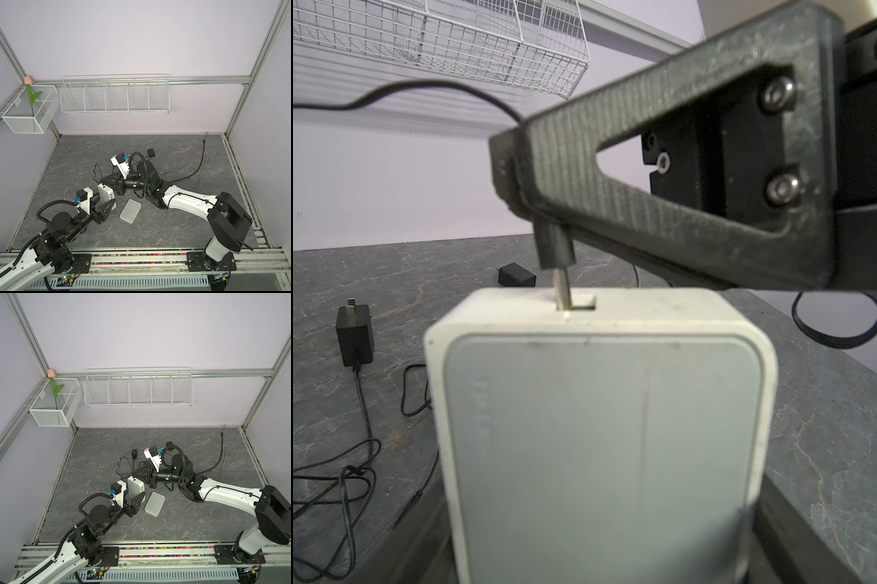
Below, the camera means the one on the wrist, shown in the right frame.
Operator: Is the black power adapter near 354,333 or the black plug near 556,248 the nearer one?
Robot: the black plug
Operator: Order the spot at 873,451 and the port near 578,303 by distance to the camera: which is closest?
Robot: the port near 578,303
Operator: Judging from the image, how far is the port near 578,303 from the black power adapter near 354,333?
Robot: 351 millimetres
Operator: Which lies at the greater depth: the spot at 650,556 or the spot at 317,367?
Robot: the spot at 317,367
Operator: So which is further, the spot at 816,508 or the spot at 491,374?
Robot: the spot at 816,508
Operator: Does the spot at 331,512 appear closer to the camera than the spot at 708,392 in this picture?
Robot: no
